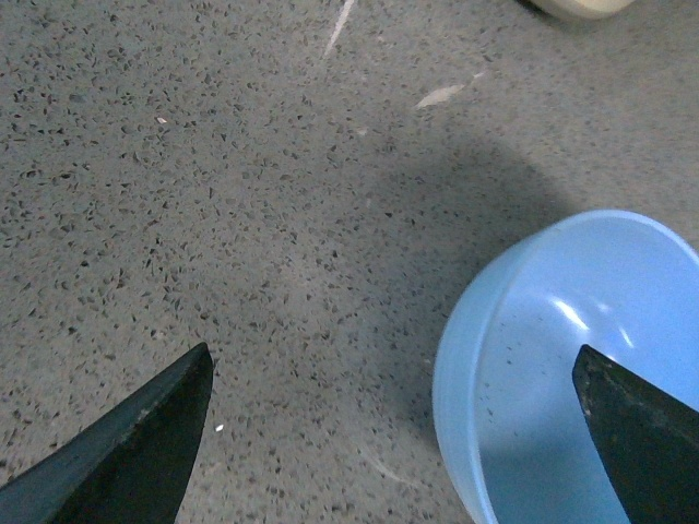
**Question:** Report the depth value at pixel (273, 183). (in cm)
**Answer:** 16.5 centimetres or so.

**Question:** Give the depth of pixel (245, 500) relative to the camera. (in cm)
**Answer:** It's about 14.6 centimetres away.

**Question:** Which is at less depth: pixel (478, 215) or pixel (419, 436)?
**Answer:** That's pixel (419, 436).

